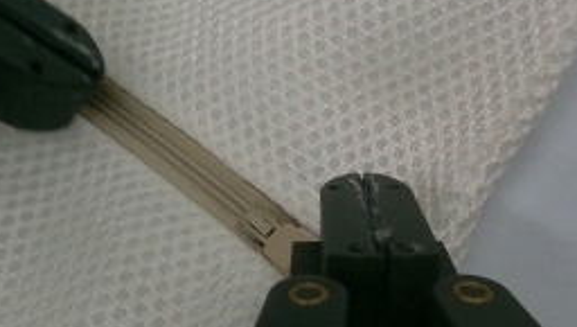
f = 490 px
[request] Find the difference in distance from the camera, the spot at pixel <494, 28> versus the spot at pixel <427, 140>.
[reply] 0.022 meters
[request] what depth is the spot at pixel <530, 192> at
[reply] 0.108 meters
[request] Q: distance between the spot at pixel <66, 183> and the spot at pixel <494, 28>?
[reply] 0.116 meters
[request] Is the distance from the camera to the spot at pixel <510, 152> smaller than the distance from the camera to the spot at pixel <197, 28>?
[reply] Yes
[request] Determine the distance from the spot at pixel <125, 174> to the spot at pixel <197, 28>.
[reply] 0.054 meters
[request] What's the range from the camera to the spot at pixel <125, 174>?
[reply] 0.124 meters
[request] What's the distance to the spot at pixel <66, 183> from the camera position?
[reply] 0.127 meters
